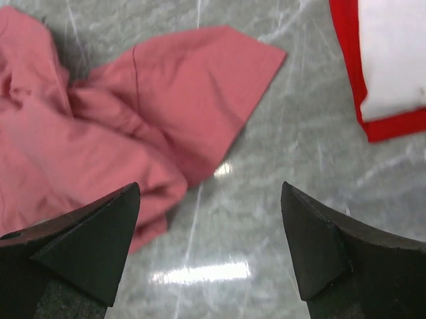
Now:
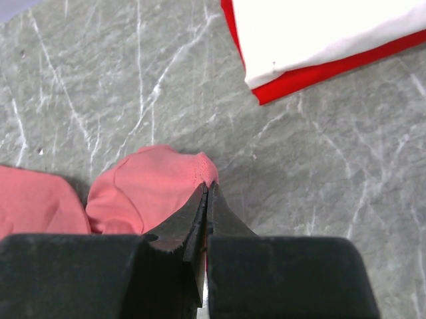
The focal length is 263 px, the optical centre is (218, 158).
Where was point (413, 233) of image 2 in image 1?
out of view
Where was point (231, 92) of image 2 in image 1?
[324, 114]
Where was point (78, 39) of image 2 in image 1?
[116, 9]
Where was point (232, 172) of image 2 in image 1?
hidden
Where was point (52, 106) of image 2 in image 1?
hidden
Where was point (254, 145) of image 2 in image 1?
[349, 195]
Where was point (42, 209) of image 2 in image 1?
hidden
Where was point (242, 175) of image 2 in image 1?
hidden
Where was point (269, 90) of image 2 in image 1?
[391, 125]
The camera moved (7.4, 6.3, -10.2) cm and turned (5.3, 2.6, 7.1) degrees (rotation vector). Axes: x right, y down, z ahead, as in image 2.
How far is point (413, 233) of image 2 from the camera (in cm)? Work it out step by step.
In image 1: out of view, so can't triangulate
Depth ≈ 30.3 cm
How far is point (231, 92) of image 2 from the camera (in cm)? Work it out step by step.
In image 1: (324, 114)
Lens distortion: small
Without the rotation = (324, 114) rotated by (-5.3, -2.6, -7.1) degrees = (305, 128)
Shift in x = 305 - 231 = 74 px
Pixels from centre = 305 - 218 = 87 px
Depth = (focal length * move right - pixels from centre * move ahead) / shift = (263 * 7.4 - 87 * (-10.2)) / 74 = (1946.2 - (-887.4)) / 74 = 2833.6 / 74 = 38.3 cm
